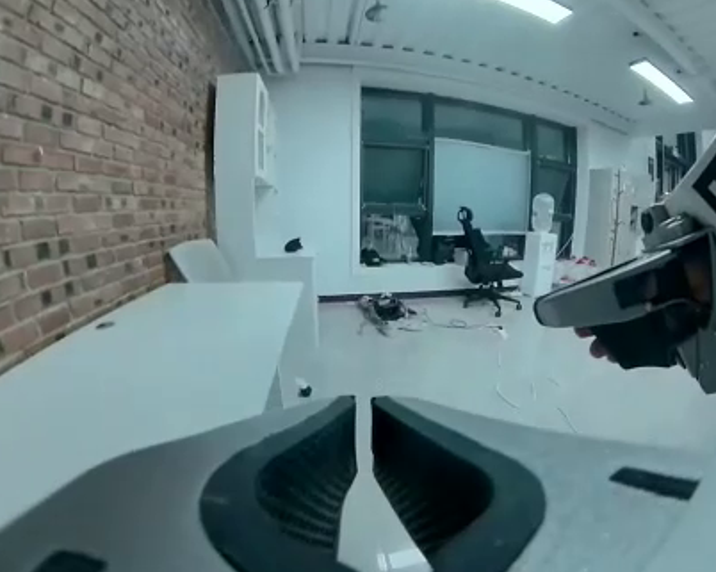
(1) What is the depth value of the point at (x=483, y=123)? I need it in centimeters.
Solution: 318.1 cm.
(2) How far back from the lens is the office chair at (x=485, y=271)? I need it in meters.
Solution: 2.756 m.
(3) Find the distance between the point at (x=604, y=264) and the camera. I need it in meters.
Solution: 3.083 m.
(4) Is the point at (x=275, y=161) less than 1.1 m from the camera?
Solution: No.
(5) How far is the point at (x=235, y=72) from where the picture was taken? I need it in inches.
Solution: 68.8 in.
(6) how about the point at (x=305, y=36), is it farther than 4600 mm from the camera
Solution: No.
